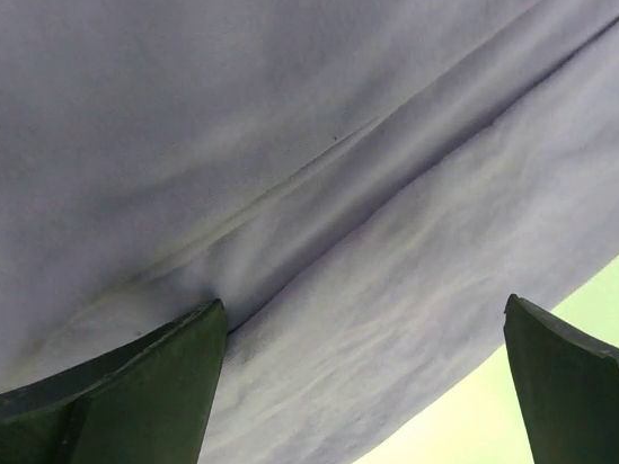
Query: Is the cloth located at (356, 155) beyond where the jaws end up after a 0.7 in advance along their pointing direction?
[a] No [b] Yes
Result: [b] Yes
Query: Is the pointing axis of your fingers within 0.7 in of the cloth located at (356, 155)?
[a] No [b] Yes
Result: [a] No
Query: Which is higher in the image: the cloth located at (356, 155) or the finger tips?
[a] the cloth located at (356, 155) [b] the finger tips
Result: [a] the cloth located at (356, 155)
